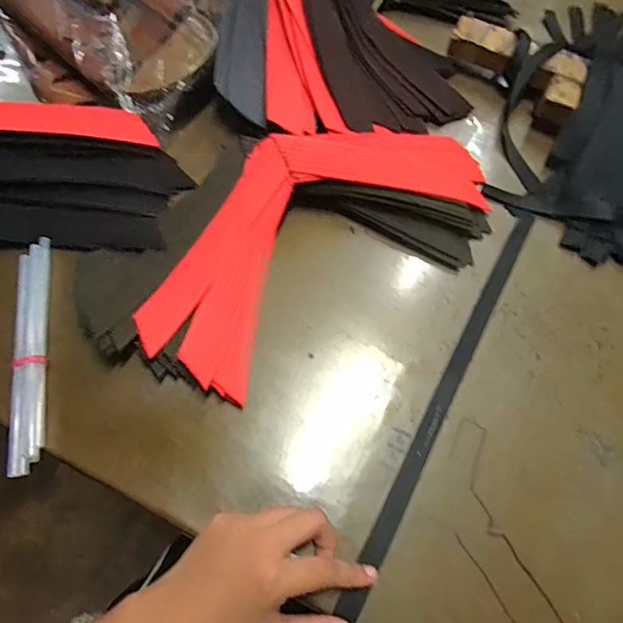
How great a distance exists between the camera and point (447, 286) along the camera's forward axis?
409 mm

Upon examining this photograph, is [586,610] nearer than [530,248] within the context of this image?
Yes

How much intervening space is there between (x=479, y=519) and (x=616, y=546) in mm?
100

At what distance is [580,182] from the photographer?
0.43m

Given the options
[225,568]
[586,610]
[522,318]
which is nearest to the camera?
[225,568]

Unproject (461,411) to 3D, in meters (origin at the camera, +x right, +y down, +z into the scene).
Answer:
(0.120, 0.080, 0.365)

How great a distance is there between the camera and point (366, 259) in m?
0.42

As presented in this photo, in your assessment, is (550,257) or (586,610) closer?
(586,610)

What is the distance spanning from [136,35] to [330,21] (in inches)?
7.20

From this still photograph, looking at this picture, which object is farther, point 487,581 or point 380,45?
point 380,45

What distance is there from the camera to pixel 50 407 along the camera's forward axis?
34.7 centimetres

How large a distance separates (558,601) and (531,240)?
29.0 centimetres

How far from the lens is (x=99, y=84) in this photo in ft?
1.38

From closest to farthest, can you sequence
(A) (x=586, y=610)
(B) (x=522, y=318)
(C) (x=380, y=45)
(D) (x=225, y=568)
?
(D) (x=225, y=568) → (A) (x=586, y=610) → (B) (x=522, y=318) → (C) (x=380, y=45)

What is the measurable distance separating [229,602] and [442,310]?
271 millimetres

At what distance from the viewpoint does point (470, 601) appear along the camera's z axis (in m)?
0.31

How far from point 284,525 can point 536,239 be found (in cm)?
33.4

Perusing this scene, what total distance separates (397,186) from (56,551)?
1.06 m

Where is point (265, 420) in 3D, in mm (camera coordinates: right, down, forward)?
(-35, 84, 355)

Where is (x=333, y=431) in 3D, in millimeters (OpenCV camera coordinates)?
(17, 93, 355)

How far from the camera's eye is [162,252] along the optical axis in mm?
385

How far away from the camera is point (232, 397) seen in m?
0.35

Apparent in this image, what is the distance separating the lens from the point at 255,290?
39.1 cm
